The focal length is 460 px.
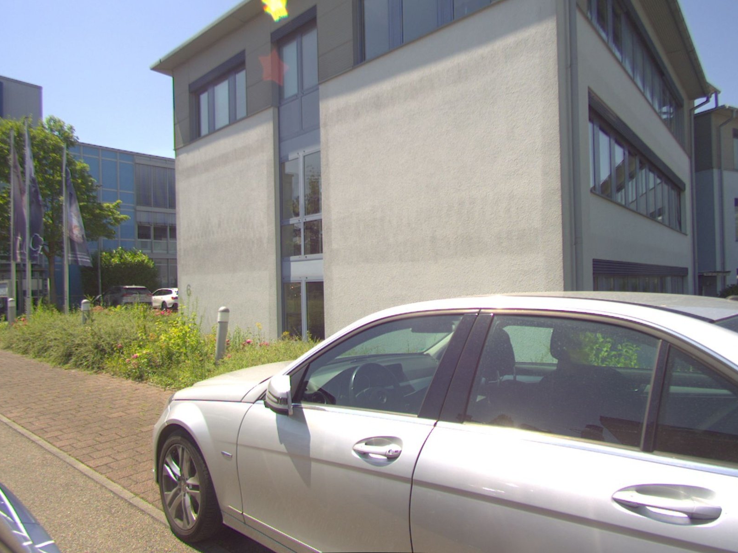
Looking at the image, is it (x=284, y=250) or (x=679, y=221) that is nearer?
(x=284, y=250)

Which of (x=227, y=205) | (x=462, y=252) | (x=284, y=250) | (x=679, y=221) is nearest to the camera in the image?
(x=462, y=252)

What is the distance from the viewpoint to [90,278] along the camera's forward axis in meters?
30.4

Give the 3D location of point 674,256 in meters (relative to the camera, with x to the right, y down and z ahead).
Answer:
(10.00, -0.63, 15.00)

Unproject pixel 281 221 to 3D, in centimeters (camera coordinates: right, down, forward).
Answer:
(-237, -145, 1253)

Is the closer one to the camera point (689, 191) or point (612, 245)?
point (612, 245)

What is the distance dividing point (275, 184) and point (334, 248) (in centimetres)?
299

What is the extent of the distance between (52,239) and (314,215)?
18549mm

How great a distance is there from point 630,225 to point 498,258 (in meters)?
4.71

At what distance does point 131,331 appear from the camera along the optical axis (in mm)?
9623

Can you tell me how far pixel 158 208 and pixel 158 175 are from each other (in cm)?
258

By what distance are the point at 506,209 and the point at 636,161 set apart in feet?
21.5

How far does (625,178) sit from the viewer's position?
1117 centimetres

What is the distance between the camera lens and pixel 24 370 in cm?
831

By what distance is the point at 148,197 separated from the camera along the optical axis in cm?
3654

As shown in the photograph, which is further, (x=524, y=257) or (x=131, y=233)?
(x=131, y=233)

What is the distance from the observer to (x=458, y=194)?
8.64 meters

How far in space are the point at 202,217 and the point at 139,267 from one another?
19.8m

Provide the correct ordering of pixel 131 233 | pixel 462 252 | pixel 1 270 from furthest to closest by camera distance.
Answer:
1. pixel 131 233
2. pixel 1 270
3. pixel 462 252

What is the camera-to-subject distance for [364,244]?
1023 cm

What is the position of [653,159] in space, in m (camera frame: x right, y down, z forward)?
(8.58, -3.43, 13.81)

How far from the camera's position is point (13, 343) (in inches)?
412

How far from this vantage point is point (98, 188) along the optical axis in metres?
30.1
